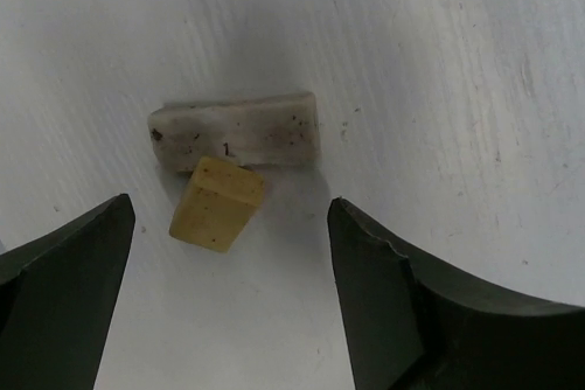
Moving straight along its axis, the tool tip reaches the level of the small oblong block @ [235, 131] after 1.5 centimetres.
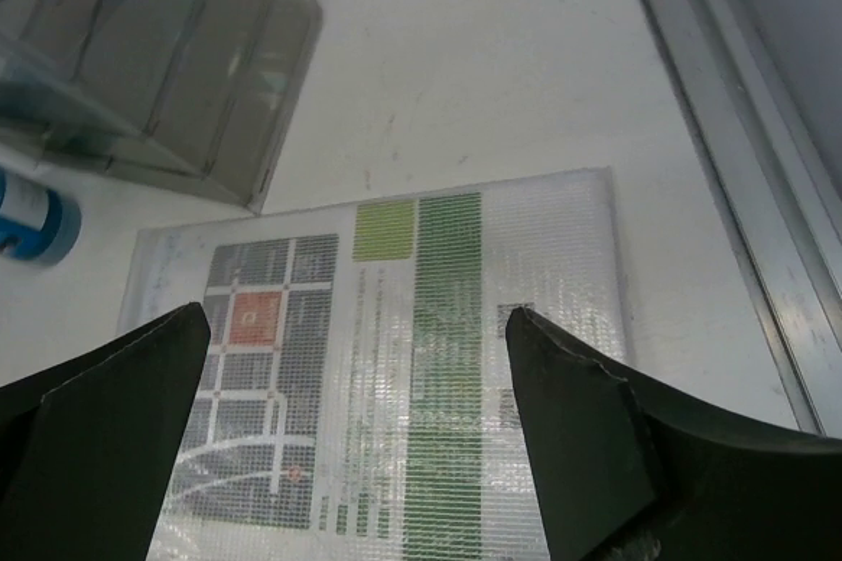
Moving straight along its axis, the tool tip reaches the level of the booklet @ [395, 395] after 5.9 centimetres.
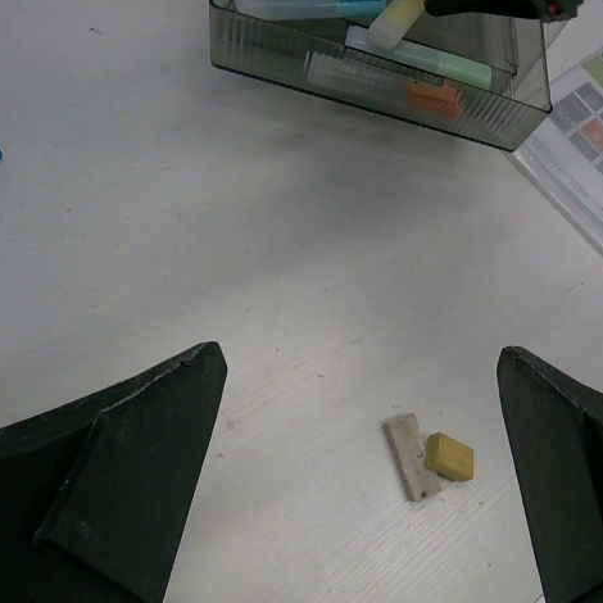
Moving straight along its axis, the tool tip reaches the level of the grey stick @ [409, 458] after 4.7 centimetres.
